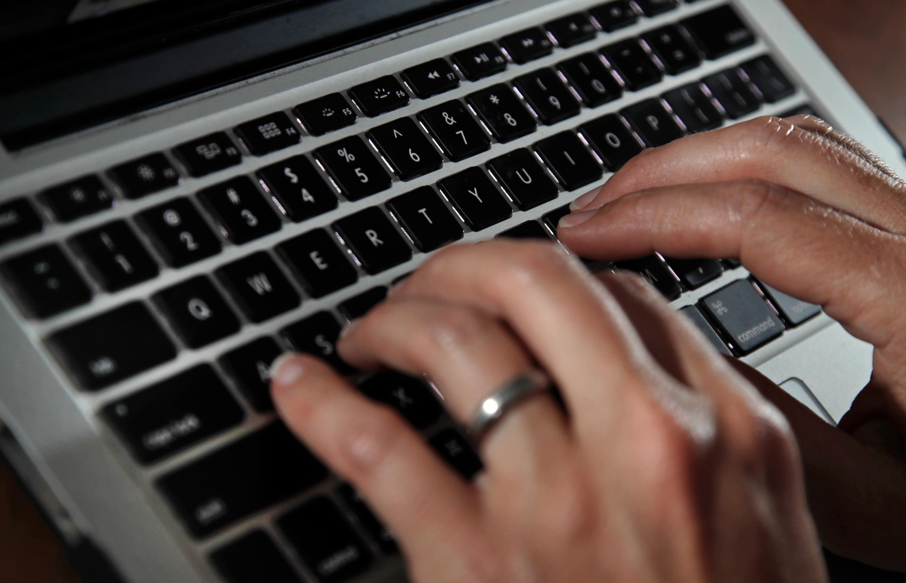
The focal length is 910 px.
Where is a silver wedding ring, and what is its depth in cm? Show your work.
Location: (506, 400)
Endpoints: (470, 428), (543, 373)
Apparent size = sqrt((543 - 470)^2 + (428 - 373)^2) = 91 px
Physical size: about 1.8 cm
Depth = focal length * physical size / apparent size = 910 * 1.8 / 91 = 18.0 cm
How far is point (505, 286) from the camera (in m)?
0.183
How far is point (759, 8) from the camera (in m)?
0.286
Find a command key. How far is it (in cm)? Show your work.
Location: (743, 315)
Endpoints: (714, 292), (772, 339)
Apparent size = sqrt((772 - 714)^2 + (339 - 292)^2) = 75 px
Physical size: about 2.0 cm
Depth = focal length * physical size / apparent size = 910 * 2.0 / 75 = 24.3 cm
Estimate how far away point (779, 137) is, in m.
0.248
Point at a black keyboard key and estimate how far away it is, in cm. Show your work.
Location: (241, 479)
Endpoints: (174, 504), (310, 454)
Apparent size = sqrt((310 - 174)^2 + (504 - 454)^2) = 145 px
Physical size: about 3.0 cm
Depth = focal length * physical size / apparent size = 910 * 3.0 / 145 = 18.8 cm
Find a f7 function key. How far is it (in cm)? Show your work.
Location: (431, 78)
Endpoints: (403, 80), (458, 77)
Apparent size = sqrt((458 - 403)^2 + (80 - 77)^2) = 55 px
Physical size: about 1.4 cm
Depth = focal length * physical size / apparent size = 910 * 1.4 / 55 = 23.2 cm
